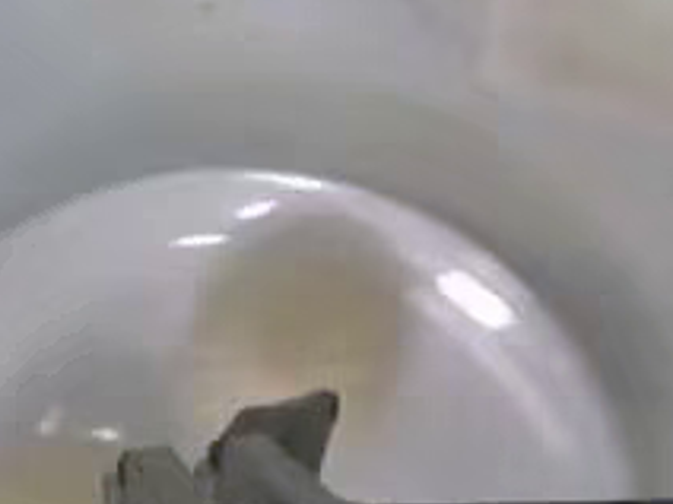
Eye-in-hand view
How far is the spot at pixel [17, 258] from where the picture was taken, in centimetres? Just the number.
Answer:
41.3
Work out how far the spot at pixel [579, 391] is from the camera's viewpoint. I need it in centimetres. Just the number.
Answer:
40.4
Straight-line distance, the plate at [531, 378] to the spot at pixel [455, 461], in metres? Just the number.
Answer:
0.045
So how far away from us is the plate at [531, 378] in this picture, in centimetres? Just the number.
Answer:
41.0
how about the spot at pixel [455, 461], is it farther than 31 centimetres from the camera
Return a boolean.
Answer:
true
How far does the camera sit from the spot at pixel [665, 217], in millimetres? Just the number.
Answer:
431
